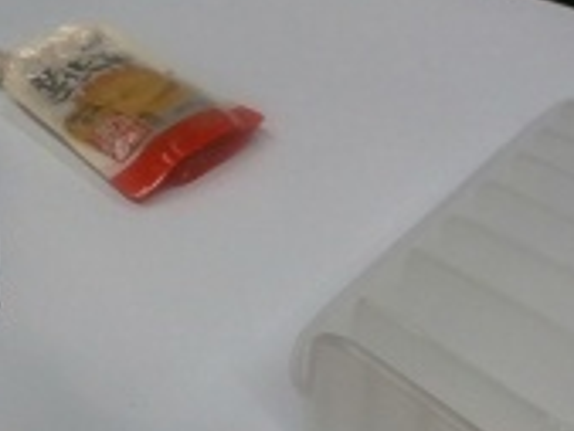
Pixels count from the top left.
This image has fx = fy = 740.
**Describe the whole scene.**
A small wrapped packet with a red end, dark lettering and a picture of round golden-brown food lies on a plain white surface. At the lower right is part of a pale, ribbed, plastic-looking object with rounded corners. The picture is somewhat blurry.

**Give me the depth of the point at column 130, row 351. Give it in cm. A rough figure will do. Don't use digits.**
twenty-nine centimetres

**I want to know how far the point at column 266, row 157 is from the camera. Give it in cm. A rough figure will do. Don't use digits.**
thirty-eight centimetres

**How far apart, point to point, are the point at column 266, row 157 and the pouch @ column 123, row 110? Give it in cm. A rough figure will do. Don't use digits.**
eight centimetres

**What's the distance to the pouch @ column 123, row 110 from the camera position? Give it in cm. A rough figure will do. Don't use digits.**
thirty-seven centimetres

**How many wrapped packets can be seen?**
One

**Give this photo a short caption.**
Snack packet and ribbed container on white surface

